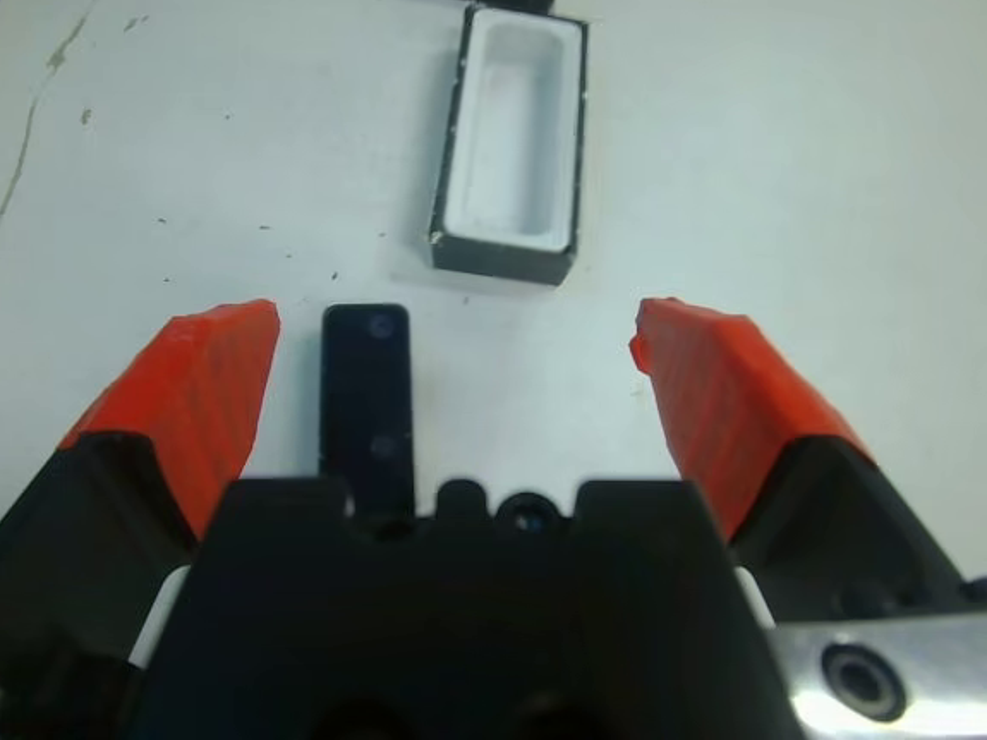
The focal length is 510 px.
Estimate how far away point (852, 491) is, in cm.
6.6
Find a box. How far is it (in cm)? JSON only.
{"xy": [450, 138], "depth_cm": 18.0}
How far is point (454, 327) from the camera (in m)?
0.18
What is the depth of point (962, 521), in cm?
17.6
